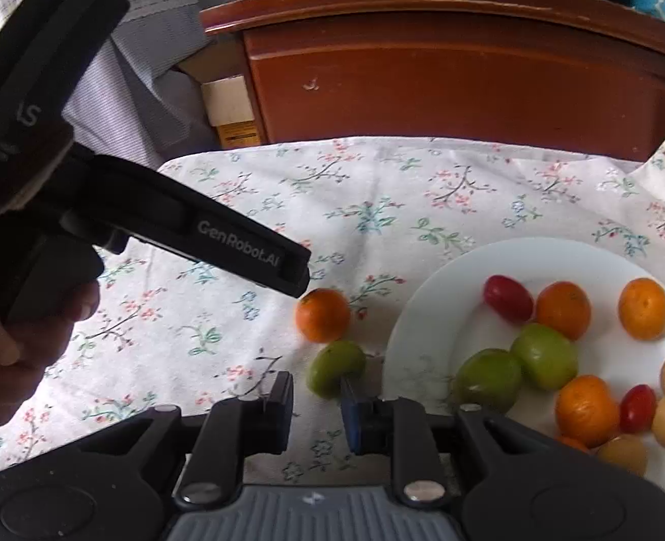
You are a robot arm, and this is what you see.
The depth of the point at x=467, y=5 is 8.9 inches.
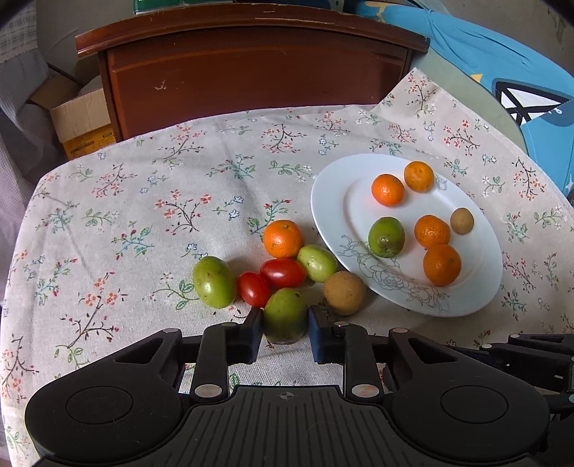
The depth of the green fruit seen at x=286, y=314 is 5.5 inches.
